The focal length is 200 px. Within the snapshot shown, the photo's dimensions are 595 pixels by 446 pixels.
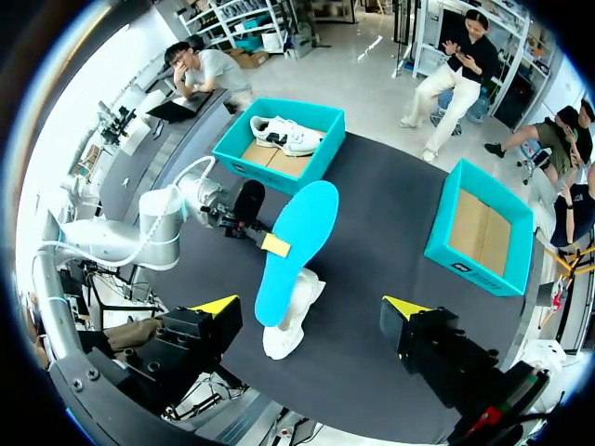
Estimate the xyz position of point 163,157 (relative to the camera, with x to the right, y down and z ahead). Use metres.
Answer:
(-0.927, -0.443, 0.893)

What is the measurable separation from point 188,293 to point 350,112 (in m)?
1.991

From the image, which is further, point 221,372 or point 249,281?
point 221,372

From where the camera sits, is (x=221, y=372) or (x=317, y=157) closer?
(x=317, y=157)

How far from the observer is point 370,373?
44.4 cm

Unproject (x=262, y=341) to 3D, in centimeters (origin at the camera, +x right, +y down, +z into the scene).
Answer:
(-15.5, 35.4, 52.5)

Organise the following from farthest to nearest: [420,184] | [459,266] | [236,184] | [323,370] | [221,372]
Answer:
[221,372] → [420,184] → [323,370] → [459,266] → [236,184]

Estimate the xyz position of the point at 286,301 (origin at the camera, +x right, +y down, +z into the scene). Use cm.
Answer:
(-4.0, 11.4, 29.0)

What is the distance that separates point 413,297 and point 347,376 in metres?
0.309

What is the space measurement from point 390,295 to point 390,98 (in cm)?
214.3

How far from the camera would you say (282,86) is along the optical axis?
6.630 feet

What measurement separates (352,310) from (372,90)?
2294mm

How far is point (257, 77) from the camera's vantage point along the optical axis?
2216 millimetres

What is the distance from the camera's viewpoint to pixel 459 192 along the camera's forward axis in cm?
53.3

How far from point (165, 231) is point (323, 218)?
30.4 centimetres

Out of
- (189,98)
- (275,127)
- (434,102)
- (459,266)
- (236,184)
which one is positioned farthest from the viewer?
(434,102)

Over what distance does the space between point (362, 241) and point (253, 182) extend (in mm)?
361

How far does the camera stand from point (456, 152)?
1405 millimetres

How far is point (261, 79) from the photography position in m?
2.176

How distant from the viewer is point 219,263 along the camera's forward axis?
2.037ft

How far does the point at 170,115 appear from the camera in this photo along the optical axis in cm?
89.6

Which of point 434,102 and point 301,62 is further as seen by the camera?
point 301,62

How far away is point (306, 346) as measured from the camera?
0.503 metres
